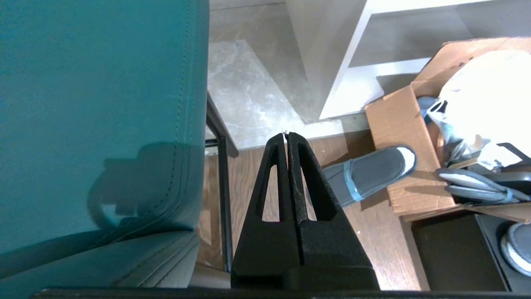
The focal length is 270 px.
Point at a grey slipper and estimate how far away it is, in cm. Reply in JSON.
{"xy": [369, 172], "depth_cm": 62.4}
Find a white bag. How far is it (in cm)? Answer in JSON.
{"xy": [485, 108], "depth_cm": 55.5}
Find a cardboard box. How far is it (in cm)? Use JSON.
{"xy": [398, 137], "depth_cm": 62.4}
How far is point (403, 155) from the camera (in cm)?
58.7
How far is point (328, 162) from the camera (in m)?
0.790
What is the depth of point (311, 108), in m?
0.866
